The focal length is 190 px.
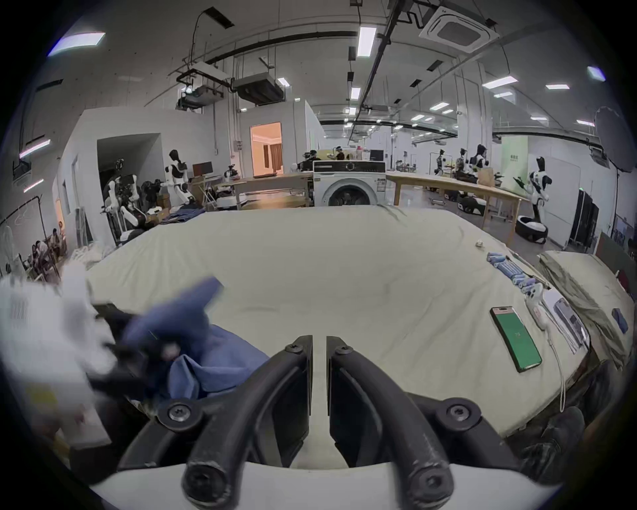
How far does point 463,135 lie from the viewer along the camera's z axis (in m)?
4.127

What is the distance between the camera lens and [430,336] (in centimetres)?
26.5

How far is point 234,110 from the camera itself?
186.48 inches

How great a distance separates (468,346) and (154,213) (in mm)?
3796

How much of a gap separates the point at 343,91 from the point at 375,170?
7624 mm

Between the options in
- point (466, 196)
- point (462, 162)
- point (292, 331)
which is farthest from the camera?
point (462, 162)

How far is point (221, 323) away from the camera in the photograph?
12.19 inches

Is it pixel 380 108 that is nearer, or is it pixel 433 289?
pixel 433 289

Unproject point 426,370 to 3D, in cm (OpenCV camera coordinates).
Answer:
(15.6, 16.6, 21.1)

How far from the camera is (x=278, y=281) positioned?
1.408ft

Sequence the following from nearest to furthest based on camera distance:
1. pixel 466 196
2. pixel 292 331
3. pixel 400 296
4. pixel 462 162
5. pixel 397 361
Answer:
pixel 397 361 → pixel 292 331 → pixel 400 296 → pixel 466 196 → pixel 462 162

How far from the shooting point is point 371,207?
3.370 feet

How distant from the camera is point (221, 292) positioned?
0.395 m

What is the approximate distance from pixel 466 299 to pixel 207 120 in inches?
289.24

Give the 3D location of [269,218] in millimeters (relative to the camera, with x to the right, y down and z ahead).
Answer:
(-250, -187, 934)

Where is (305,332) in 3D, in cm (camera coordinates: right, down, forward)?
(-2.2, 12.8, 29.6)

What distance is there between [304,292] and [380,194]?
131.8cm

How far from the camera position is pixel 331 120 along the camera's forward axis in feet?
21.675

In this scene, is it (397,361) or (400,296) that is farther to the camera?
(400,296)

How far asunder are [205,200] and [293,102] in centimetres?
426.1

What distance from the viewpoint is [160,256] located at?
572 mm

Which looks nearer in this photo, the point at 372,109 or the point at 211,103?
the point at 211,103

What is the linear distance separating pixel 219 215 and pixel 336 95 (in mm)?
8190
